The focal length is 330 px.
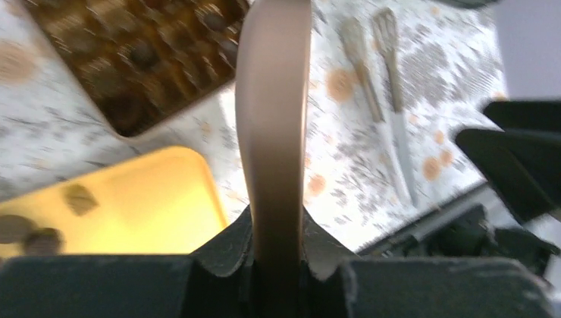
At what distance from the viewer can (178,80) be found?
12.61 inches

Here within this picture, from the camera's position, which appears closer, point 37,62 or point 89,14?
point 89,14

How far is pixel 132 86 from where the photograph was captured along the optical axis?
30.1 cm

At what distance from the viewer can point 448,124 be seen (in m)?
0.55

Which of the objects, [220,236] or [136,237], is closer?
[220,236]

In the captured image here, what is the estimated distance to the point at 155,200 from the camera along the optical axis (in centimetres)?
35.2

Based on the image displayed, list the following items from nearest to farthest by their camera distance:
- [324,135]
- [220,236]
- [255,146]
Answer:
[255,146] < [220,236] < [324,135]

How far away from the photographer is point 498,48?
605mm

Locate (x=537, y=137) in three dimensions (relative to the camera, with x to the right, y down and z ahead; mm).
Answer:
(165, -14, 207)

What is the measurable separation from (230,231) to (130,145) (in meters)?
0.29

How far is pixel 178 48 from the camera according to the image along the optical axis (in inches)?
12.57

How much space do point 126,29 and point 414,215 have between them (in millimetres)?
471

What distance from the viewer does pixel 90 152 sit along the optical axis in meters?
0.33

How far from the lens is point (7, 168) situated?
0.976ft

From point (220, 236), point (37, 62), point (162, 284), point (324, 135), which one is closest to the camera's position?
point (162, 284)

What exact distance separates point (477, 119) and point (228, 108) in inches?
18.17

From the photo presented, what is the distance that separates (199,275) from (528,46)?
795 mm

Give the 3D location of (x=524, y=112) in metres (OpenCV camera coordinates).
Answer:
(0.213, -0.041, 0.282)

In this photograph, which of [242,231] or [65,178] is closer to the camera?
[242,231]

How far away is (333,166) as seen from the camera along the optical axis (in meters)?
0.45

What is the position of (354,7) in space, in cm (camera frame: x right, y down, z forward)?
(10.5, -21.5, 46.1)

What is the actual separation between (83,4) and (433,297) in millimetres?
347

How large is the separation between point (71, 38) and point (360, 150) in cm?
36.4
